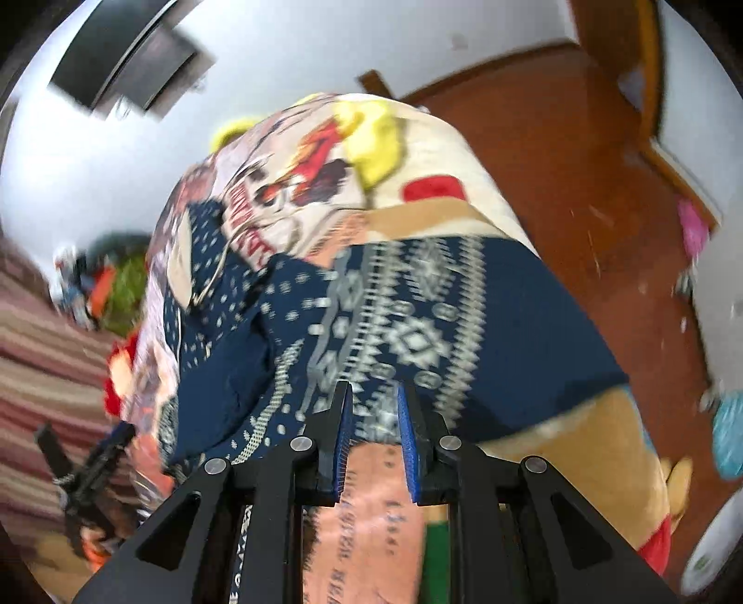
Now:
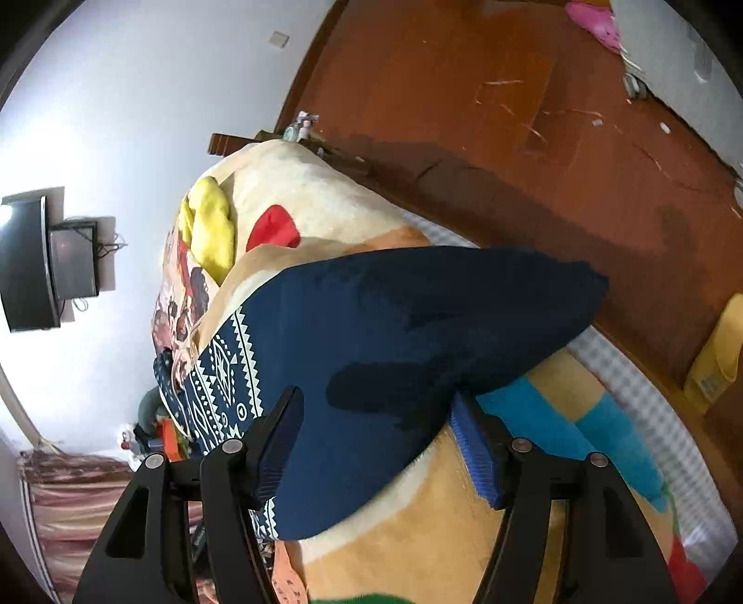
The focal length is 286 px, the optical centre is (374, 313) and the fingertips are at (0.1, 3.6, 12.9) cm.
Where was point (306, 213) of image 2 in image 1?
[487, 207]
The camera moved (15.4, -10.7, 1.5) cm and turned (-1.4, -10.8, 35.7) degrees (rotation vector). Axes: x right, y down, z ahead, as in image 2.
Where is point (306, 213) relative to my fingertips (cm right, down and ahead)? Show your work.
Match in image 1: (487, 207)
Lens distortion: significant, but it mostly cancels in the depth
Corrected for the turn = (487, 207) rotated by (1.4, 10.8, -35.7) degrees = (457, 124)
Disparity in x = 457 − 306 = 151 px
Pixels from centre = 457 − 374 = 83 px
Depth = (focal length × move right − pixels from centre × move ahead) ÷ disparity = (286 × 15.4 − 83 × 1.5) ÷ 151 = (4404.4 − 124.5) ÷ 151 = 4279.9 ÷ 151 = 28.3 cm
Right of the camera ≈ -7.2 cm
Down from the camera ≈ -10.6 cm
From the fingertips = (right, down, depth) − fingertips = (-7.2, -10.6, 28.3) − (0.1, 3.6, 12.9) = (-7.3, -14.2, 15.4) cm
Would closing now pinch that exact spot? no
